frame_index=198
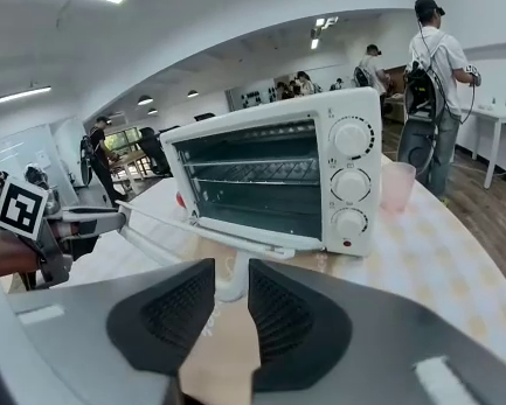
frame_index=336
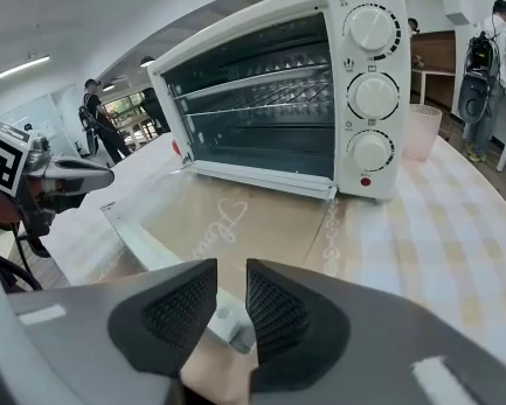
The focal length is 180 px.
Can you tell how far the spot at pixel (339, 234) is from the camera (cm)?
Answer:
21.6 centimetres
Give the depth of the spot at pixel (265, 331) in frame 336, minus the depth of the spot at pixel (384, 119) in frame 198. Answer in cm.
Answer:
-352.0 centimetres
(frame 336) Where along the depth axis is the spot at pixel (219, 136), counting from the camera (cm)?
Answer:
45.1 centimetres
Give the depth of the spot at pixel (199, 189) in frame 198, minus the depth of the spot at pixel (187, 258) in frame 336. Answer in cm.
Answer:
22.4 centimetres
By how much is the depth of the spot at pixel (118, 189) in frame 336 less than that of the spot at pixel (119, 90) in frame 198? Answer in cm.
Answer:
219.2 centimetres
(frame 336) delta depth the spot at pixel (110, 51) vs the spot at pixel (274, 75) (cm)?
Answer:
196.3 centimetres
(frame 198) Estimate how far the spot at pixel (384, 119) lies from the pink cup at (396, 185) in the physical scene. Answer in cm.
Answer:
489.9 centimetres
